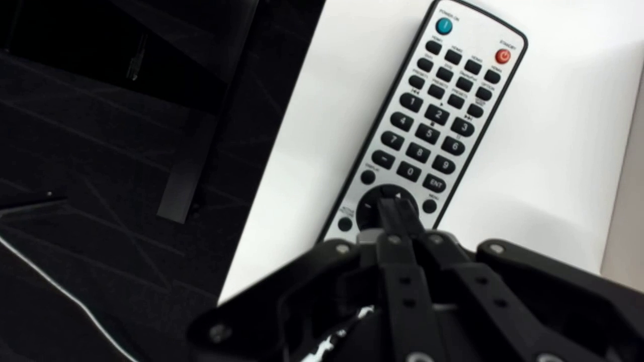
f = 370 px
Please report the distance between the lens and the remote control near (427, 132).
About 18.3cm.

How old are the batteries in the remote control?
I can't tell from the photo.

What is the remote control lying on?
A plain white surface.

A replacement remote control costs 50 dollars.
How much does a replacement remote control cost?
A replacement remote control costs 50 dollars.

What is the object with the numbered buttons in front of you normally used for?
It is normally used to control a device such as a television from a distance.

